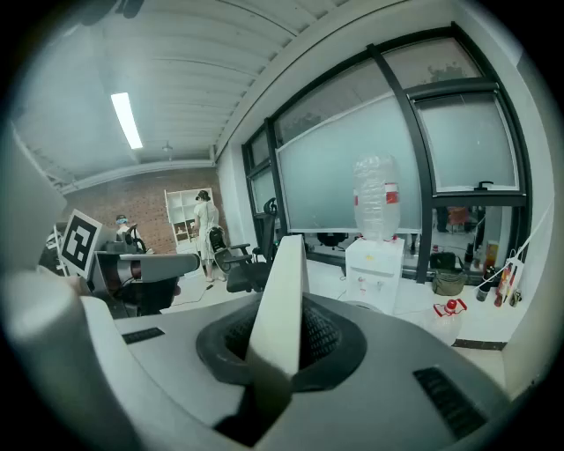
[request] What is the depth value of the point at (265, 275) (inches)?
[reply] 50.0 inches.
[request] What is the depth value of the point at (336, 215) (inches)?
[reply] 55.7 inches.
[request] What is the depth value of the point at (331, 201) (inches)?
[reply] 55.8 inches.
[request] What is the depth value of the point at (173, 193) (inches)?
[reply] 94.5 inches.
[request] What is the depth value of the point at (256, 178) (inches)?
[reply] 96.2 inches.
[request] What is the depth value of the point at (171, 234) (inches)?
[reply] 100.7 inches.
